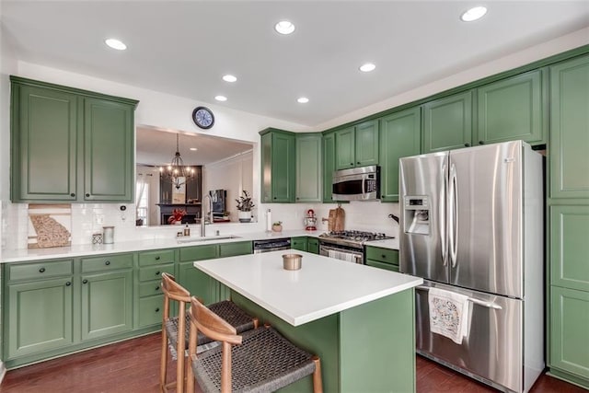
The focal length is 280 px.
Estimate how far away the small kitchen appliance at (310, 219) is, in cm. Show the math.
Edge pixels: (310, 208), (310, 231)
Actual size ~ 37.4 cm
Size in the image = 231 - 208 = 23 px
Distance = focal length * actual size / size in the image = 280 * 37.4 / 23 = 455.3 cm
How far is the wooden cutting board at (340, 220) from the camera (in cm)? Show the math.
Edge pixels: (339, 206), (338, 231)
Actual size ~ 39.5 cm
Size in the image = sqrt((339 - 338)**2 + (231 - 206)**2) = 25 px
Distance = focal length * actual size / size in the image = 280 * 39.5 / 25 = 442.4 cm
